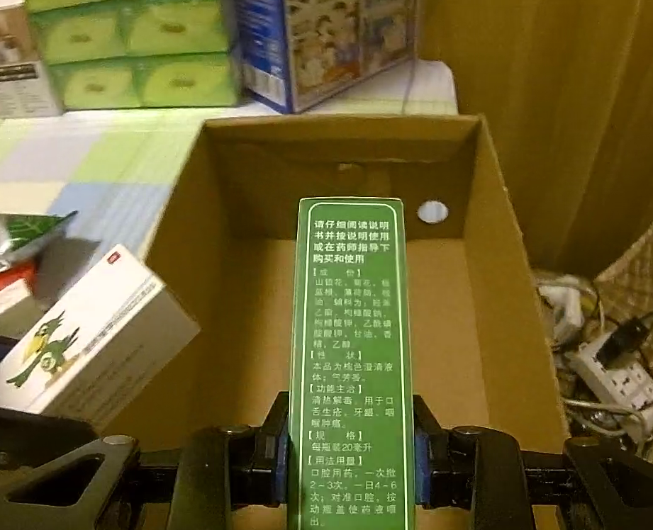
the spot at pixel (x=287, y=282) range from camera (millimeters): 447
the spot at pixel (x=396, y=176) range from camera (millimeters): 417
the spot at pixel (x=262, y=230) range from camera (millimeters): 468
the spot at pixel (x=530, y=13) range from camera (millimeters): 622
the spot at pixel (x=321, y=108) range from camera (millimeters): 629
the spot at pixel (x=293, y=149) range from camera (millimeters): 401
